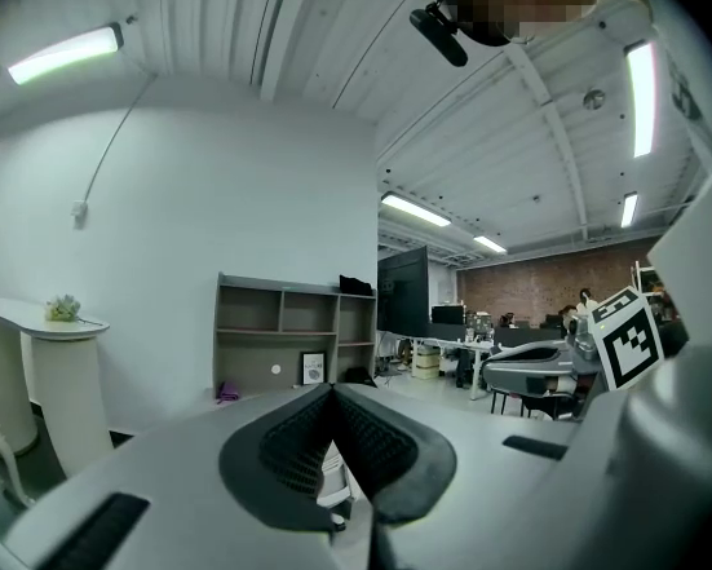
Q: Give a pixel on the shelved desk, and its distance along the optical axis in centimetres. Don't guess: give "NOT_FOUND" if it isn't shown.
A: (295, 343), 104.3 cm
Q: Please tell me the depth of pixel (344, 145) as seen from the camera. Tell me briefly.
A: Relative to the camera, pixel (344, 145) sits at a depth of 136.1 cm.
